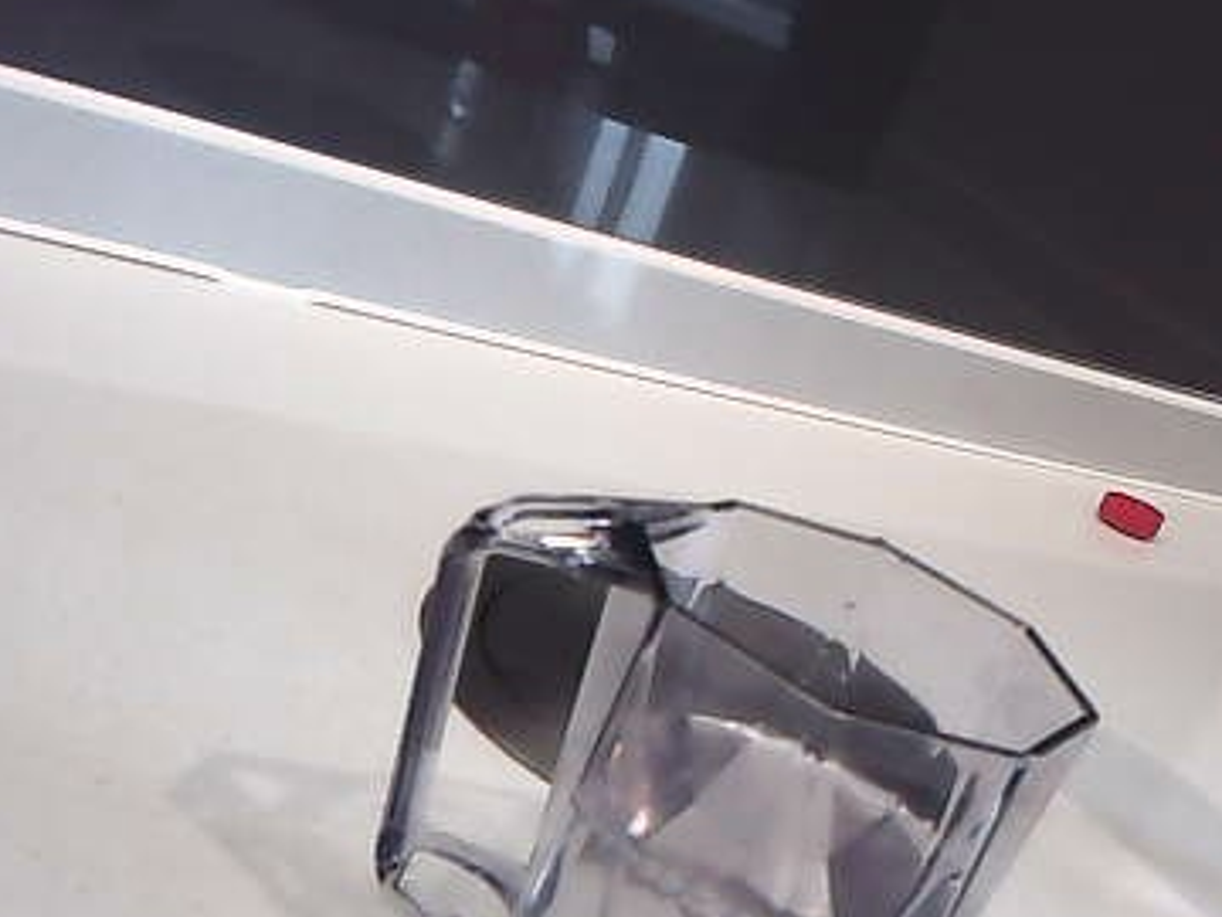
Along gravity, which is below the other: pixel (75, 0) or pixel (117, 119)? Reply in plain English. Pixel (117, 119) is lower.
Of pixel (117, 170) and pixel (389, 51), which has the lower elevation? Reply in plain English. Pixel (117, 170) is lower.
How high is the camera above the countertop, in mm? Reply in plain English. It's 190mm up.
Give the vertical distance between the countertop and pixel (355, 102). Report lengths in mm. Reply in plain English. Its height is 78mm.
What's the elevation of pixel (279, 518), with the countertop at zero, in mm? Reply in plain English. Its height is 0mm.
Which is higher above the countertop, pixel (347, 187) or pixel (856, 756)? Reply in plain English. Pixel (856, 756) is higher.
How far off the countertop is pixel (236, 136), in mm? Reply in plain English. Its height is 54mm.
